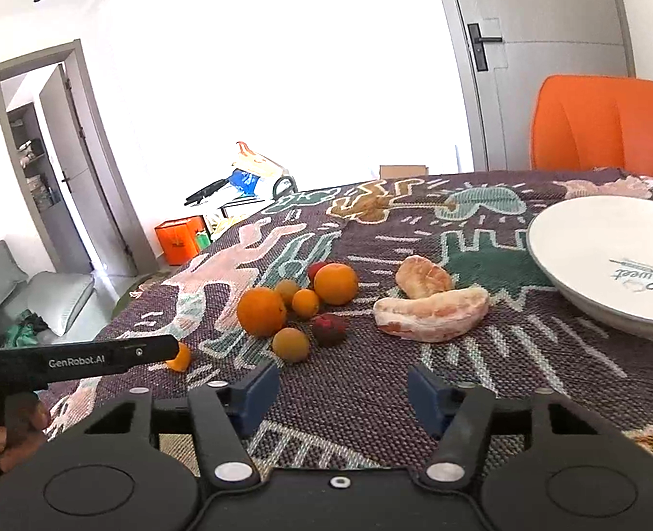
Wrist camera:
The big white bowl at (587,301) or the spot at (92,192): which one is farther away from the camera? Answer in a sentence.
Between the big white bowl at (587,301) and the spot at (92,192), the greater distance from the camera belongs to the spot at (92,192).
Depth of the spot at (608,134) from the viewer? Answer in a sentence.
The camera sees the spot at (608,134) at a depth of 57.1 centimeters.
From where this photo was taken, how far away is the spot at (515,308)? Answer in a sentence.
The z-distance from the camera to the spot at (515,308) is 23.8 centimeters.
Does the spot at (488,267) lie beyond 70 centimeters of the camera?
Nope.
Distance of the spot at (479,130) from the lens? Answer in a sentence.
The spot at (479,130) lies at roughly 149.7 centimeters from the camera.
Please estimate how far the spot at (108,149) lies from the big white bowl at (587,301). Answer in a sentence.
The segment joining the spot at (108,149) and the big white bowl at (587,301) has a length of 288.5 centimeters.
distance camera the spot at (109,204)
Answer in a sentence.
The distance from the camera to the spot at (109,204) comes out to 247.2 centimeters.
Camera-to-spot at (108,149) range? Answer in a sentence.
From the viewpoint of this photo, the spot at (108,149) is 225.3 centimeters away.
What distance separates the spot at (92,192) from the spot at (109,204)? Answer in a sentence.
The distance separating the spot at (92,192) and the spot at (109,204) is roughly 20.0 centimeters.
